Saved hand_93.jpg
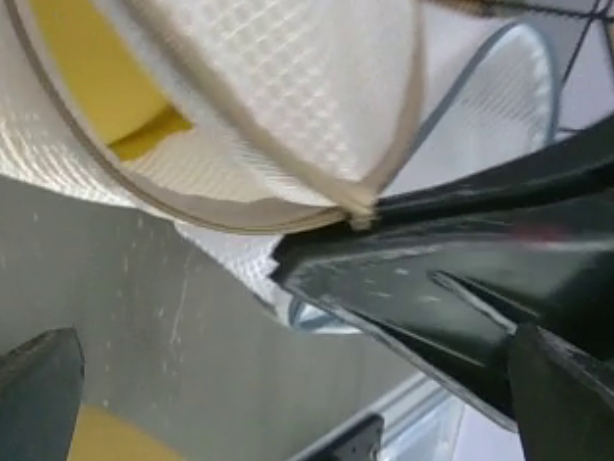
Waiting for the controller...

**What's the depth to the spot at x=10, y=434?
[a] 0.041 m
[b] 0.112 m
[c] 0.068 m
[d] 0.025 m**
b

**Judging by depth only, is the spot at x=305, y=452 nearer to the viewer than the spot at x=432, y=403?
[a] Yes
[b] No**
a

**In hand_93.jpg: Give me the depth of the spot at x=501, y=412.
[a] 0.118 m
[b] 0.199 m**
b

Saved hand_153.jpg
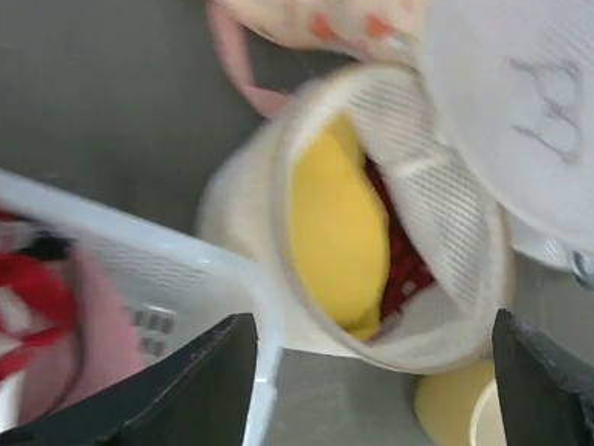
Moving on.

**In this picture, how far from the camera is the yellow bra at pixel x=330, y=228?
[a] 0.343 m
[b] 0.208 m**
a

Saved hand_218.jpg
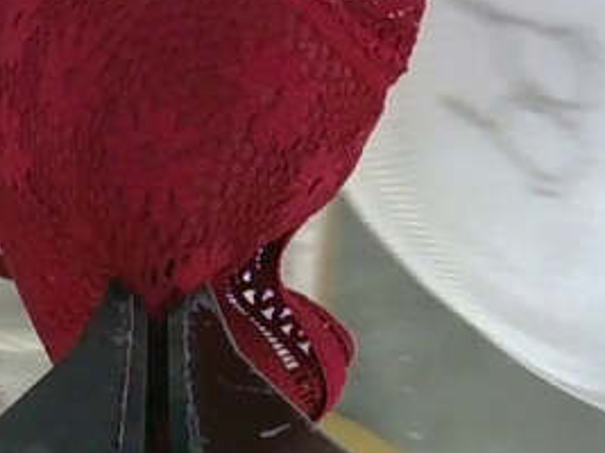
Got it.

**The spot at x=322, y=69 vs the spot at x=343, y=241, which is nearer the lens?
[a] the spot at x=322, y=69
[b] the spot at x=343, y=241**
a

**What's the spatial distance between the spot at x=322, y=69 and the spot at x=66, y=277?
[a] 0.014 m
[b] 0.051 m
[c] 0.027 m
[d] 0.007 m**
b

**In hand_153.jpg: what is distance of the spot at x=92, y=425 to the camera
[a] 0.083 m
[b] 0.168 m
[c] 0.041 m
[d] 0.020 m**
a

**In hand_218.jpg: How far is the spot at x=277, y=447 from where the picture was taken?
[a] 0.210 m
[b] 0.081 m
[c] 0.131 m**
b

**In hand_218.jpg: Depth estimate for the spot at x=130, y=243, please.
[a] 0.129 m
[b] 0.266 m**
a

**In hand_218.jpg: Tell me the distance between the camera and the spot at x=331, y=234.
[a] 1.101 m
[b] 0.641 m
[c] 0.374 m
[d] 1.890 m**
c

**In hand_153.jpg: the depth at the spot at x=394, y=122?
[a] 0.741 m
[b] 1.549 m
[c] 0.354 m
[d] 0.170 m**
c

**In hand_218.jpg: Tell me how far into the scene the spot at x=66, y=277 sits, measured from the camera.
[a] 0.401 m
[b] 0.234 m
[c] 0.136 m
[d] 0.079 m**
c

